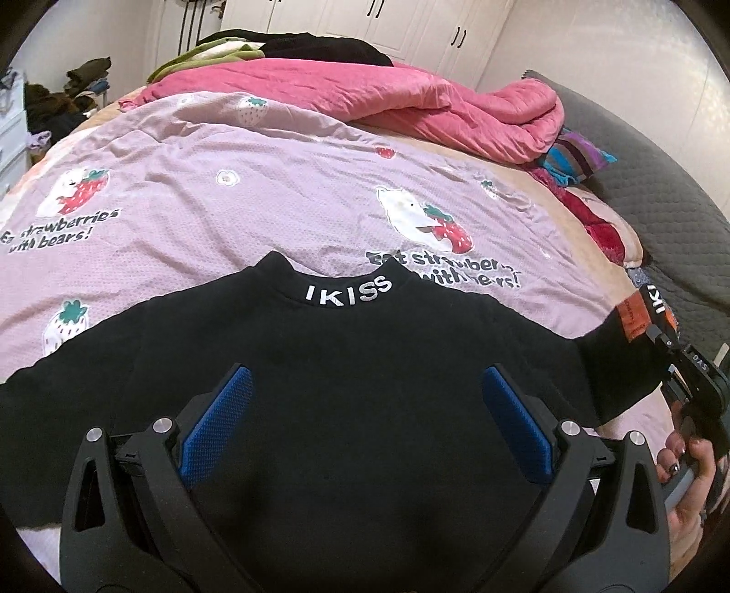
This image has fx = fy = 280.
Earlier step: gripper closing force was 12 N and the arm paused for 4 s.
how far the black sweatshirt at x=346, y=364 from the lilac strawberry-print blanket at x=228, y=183 0.285 metres.
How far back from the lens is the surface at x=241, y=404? 0.101 metres.
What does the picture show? A black long-sleeved top with white lettering at the collar lies spread on a bed with a lilac strawberry-print cover, with a gripper in front and a hand at the right.
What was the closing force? The gripper closing force was 12 N.
